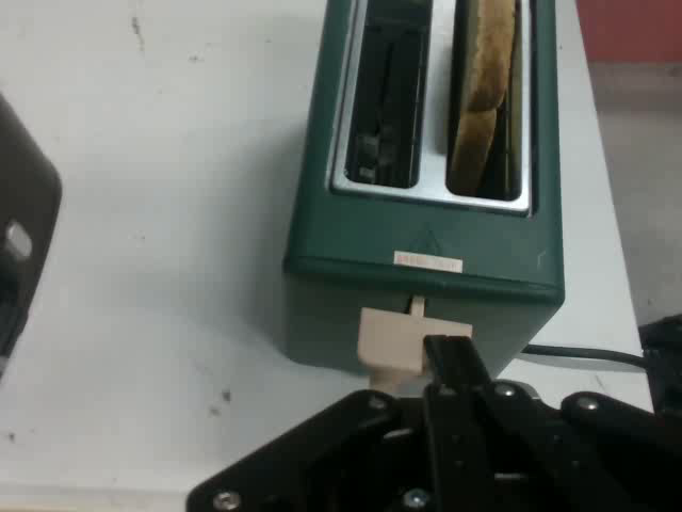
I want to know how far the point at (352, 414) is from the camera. about 13.2 cm
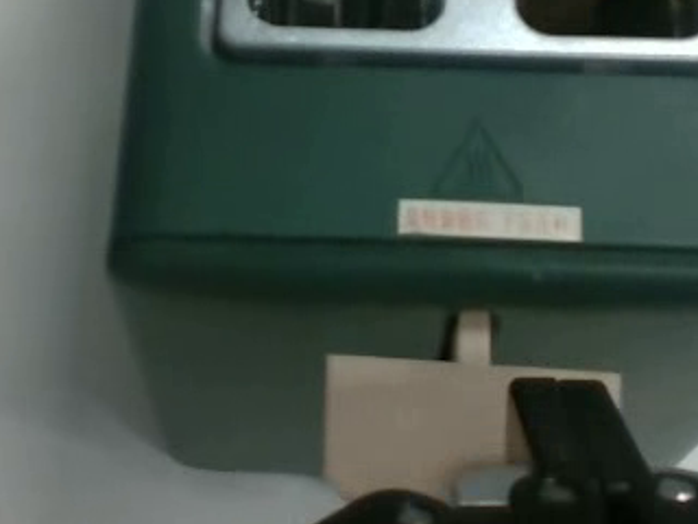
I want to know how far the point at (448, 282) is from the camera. about 21.9 cm
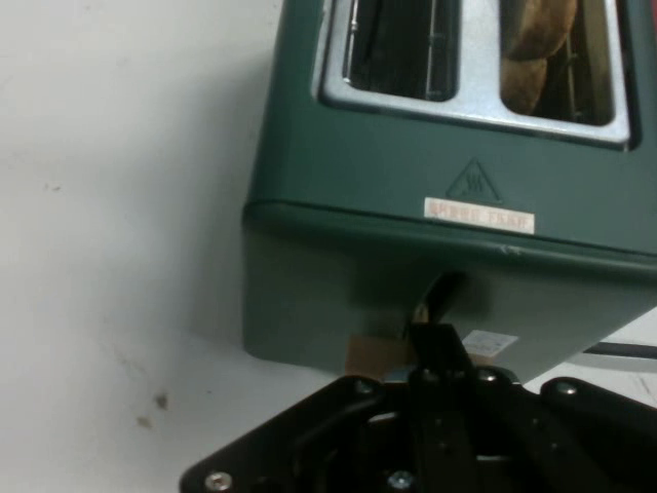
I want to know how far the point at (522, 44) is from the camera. about 19.9 cm
